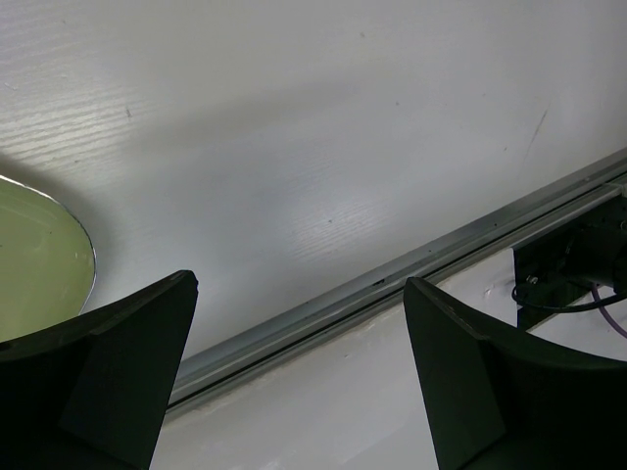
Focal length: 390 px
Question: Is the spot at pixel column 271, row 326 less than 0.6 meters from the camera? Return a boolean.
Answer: true

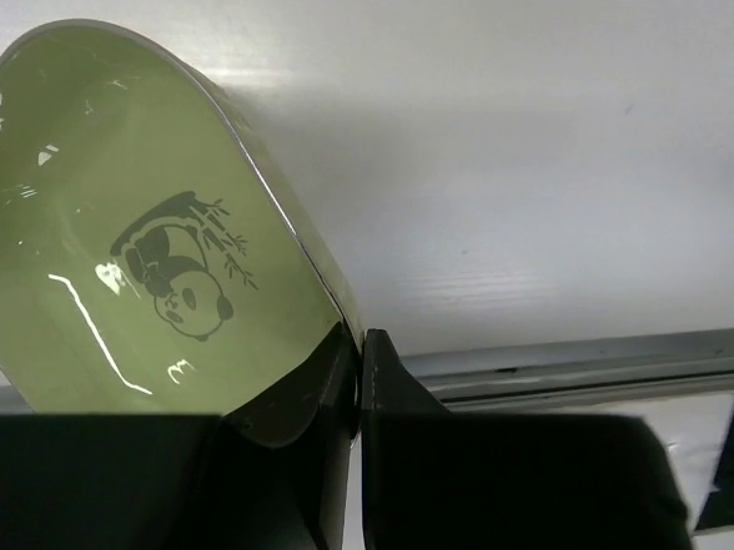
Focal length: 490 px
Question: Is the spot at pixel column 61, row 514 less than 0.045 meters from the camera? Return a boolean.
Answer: true

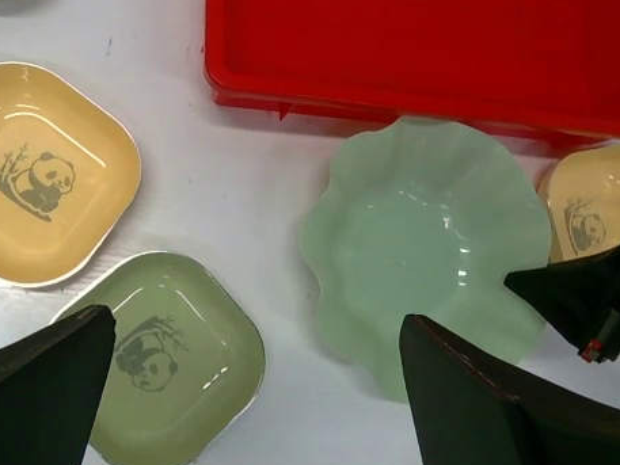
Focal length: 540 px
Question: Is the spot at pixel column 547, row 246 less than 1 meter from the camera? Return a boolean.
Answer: true

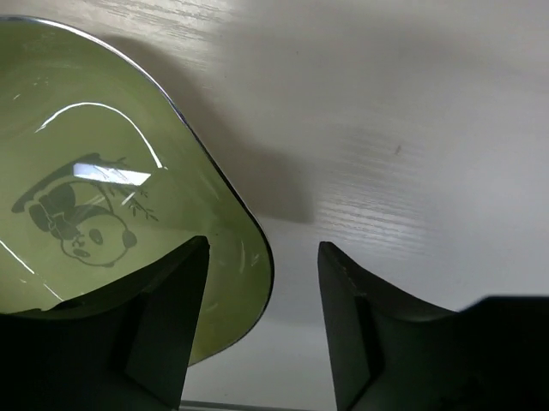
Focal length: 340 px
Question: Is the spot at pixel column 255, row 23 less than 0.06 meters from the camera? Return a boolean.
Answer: false

